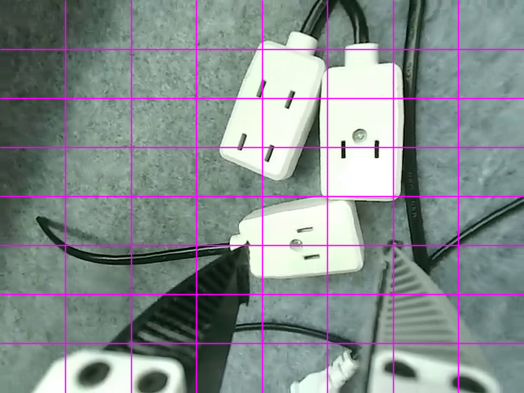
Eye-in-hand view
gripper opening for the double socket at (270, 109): 3 centimeters.
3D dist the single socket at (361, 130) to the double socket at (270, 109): 3 centimeters.
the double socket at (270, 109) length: 5 centimeters.
